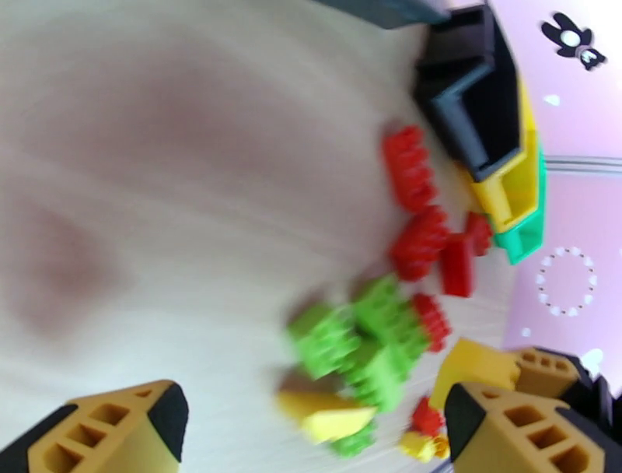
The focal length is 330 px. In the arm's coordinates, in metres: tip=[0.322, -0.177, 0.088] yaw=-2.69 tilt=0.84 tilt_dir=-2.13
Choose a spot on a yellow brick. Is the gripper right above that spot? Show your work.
Yellow brick: pixel (329, 418)
Spot straight below the gripper: (203, 334)
Gap right in the picture ~ 0.055 m
Gap up in the picture ~ -0.056 m
Picture right, in the arm's axes = (cos(yaw), sin(yaw)) = (cos(-2.69), sin(-2.69)) = (-0.900, -0.436)
Picture up, in the arm's axes = (-sin(yaw), cos(yaw)) = (0.436, -0.900)
Move = gap right * picture right + gap up * picture up = 0.055 * (-0.900, -0.436) + (-0.056) * (0.436, -0.900) = (-0.074, 0.026) m
New position = tip + move = (0.322, -0.177) + (-0.074, 0.026) = (0.248, -0.151) m
Distance to move = sqrt((-0.074)**2 + 0.026**2) = 0.078 m
Lined up (within 0.02 m)? 0.078 >= 0.02, so no
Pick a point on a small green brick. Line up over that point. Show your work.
Small green brick: pixel (323, 335)
Spot straight below the gripper: (203, 334)
Gap right in the picture ~ 0.061 m
Gap up in the picture ~ -0.007 m
Picture right, in the arm's axes = (cos(yaw), sin(yaw)) = (cos(-2.69), sin(-2.69)) = (-0.900, -0.436)
Picture up, in the arm's axes = (-sin(yaw), cos(yaw)) = (0.436, -0.900)
Move = gap right * picture right + gap up * picture up = 0.061 * (-0.900, -0.436) + (-0.007) * (0.436, -0.900) = (-0.058, -0.020) m
New position = tip + move = (0.322, -0.177) + (-0.058, -0.020) = (0.264, -0.197) m
Distance to move = sqrt((-0.058)**2 + (-0.020)**2) = 0.061 m
Lined up before moving (within 0.02 m)? 0.061 >= 0.02, so no
